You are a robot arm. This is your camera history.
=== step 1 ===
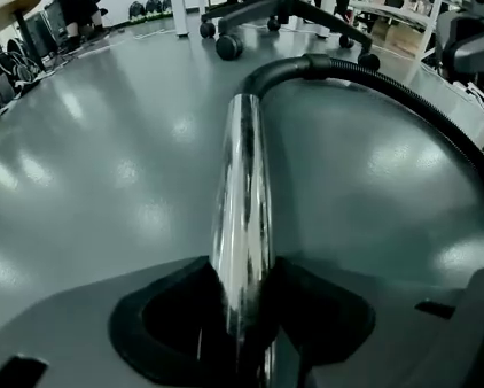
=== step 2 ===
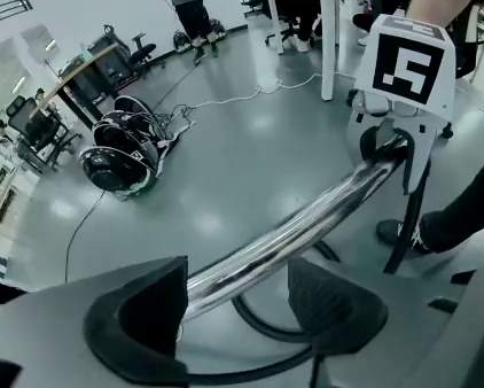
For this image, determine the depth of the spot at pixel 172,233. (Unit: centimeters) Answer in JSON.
{"value_cm": 81.4}
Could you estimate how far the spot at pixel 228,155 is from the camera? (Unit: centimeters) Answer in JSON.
{"value_cm": 96.0}
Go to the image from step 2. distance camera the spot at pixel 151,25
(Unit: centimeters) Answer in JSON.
{"value_cm": 216.8}
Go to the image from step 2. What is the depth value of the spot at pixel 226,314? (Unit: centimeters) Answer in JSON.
{"value_cm": 59.2}
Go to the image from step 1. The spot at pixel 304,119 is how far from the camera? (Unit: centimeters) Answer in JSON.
{"value_cm": 21.7}
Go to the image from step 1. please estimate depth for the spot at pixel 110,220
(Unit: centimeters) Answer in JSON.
{"value_cm": 14.5}
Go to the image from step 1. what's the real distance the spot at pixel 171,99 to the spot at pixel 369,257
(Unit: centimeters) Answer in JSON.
{"value_cm": 33.8}
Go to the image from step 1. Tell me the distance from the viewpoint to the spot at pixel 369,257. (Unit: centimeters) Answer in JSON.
{"value_cm": 12.3}
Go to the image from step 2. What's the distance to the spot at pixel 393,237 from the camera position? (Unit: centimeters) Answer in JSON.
{"value_cm": 52.3}
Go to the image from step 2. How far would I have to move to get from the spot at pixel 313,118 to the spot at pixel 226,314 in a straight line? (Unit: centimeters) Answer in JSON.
{"value_cm": 108.5}
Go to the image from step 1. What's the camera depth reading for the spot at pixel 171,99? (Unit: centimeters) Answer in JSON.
{"value_cm": 25.5}
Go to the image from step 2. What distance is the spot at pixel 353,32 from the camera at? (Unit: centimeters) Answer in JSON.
{"value_cm": 151.3}
